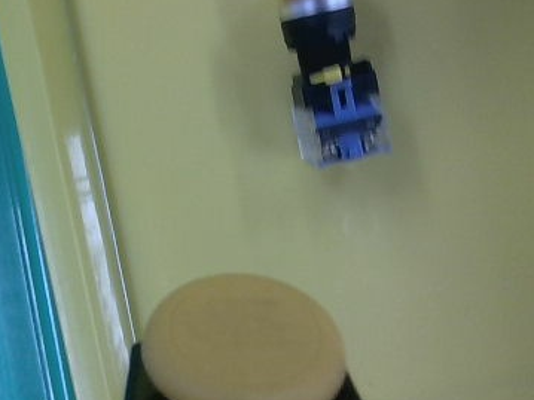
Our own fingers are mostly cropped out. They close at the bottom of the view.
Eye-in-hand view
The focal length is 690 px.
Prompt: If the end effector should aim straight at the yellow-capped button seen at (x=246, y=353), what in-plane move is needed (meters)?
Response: Right 0.001 m; up 0.019 m

